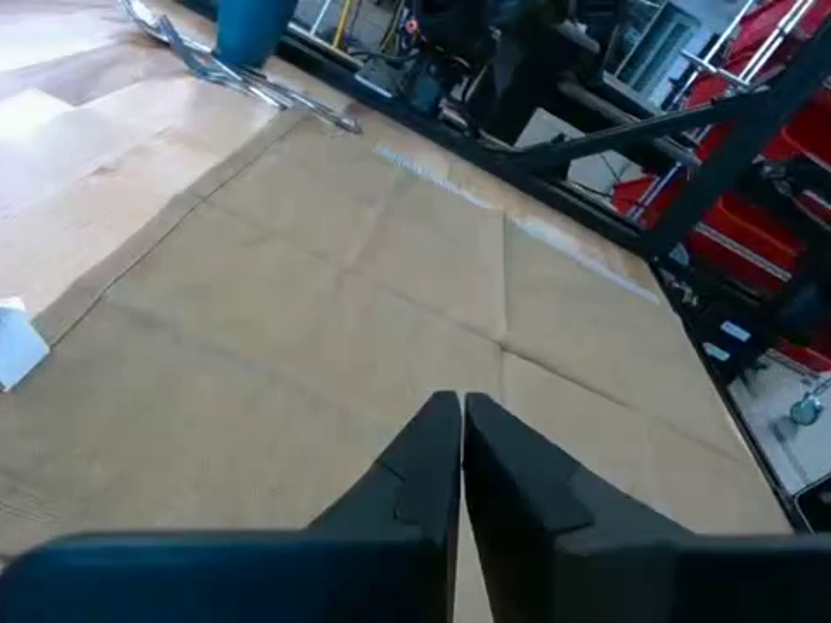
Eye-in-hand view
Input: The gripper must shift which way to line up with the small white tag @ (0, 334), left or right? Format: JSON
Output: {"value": "left"}
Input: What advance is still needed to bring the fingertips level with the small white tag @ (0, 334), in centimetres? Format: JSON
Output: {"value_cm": 9}
